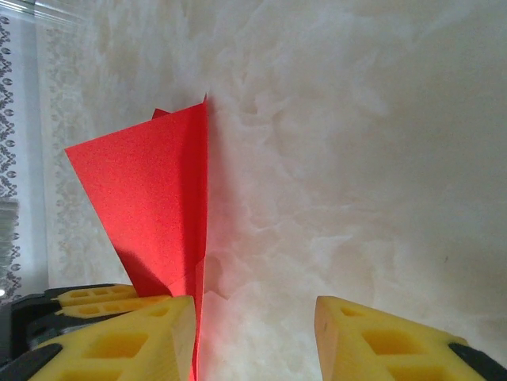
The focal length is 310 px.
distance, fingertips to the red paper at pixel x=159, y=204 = 10 centimetres.
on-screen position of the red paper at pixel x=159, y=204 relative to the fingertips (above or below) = Above.
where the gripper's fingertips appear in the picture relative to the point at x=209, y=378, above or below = Above.
